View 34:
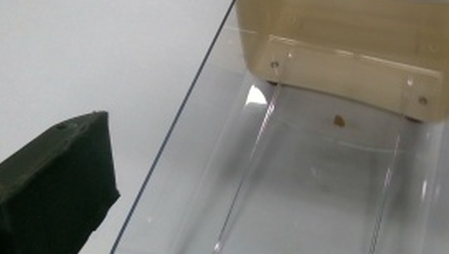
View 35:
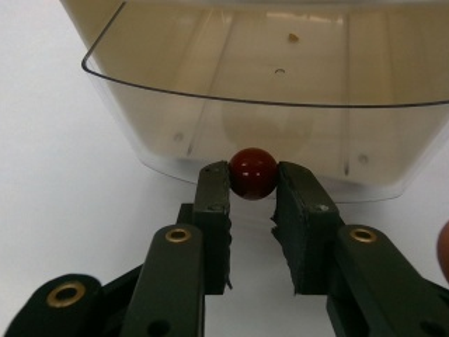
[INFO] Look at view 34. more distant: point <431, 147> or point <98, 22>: Point <98, 22>
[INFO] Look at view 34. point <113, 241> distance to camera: 211 millimeters
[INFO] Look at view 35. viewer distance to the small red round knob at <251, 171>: 96 millimeters
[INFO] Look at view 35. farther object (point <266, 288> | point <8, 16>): Point <8, 16>
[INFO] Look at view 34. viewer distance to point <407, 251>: 178 millimeters
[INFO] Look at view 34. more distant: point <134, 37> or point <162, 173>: Point <134, 37>
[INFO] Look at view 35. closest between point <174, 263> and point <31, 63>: Point <174, 263>
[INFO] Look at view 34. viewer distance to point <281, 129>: 226 millimeters
